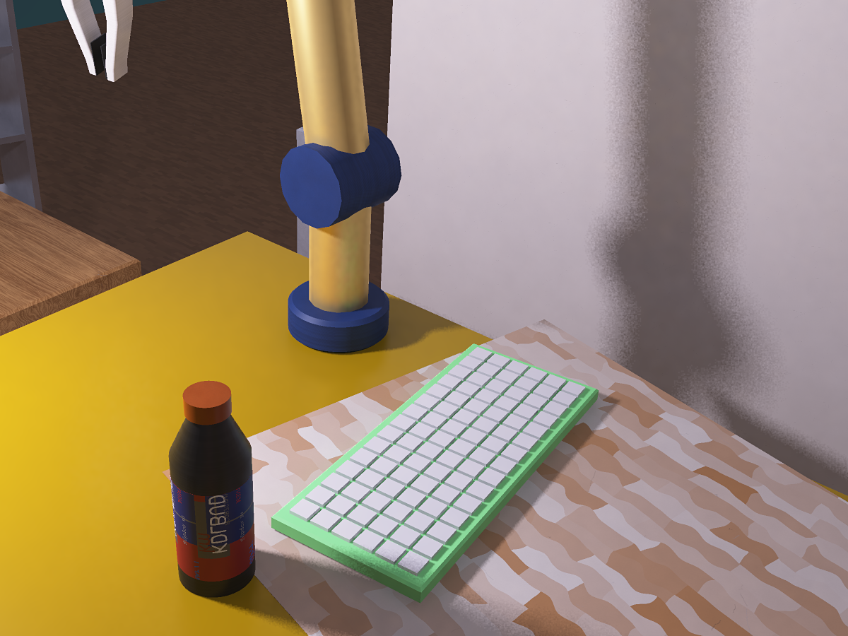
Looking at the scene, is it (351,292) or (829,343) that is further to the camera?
(829,343)

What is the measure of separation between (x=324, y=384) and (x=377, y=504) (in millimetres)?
189

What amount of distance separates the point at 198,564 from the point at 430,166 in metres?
0.75

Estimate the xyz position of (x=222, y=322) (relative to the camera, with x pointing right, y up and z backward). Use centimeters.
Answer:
(-19.8, -0.5, -101.3)

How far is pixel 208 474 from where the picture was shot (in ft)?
2.13

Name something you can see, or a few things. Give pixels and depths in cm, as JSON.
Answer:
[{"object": "bottle", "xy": [212, 495], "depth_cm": 65.7}]

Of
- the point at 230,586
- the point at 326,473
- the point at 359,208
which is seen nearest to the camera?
the point at 230,586

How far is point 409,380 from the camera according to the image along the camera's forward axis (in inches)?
37.15

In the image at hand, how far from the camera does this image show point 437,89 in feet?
4.19

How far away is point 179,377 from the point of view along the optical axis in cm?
92.8

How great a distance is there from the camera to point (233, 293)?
106.3 cm

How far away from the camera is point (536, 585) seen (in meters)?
0.73

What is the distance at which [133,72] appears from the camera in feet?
15.07

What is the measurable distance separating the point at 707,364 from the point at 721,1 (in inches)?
15.83

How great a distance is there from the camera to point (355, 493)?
778 mm

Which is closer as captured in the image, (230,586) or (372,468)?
(230,586)

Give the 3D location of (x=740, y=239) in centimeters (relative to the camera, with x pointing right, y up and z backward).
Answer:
(33.7, 8.4, -110.1)

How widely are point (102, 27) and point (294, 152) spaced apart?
185.30 inches
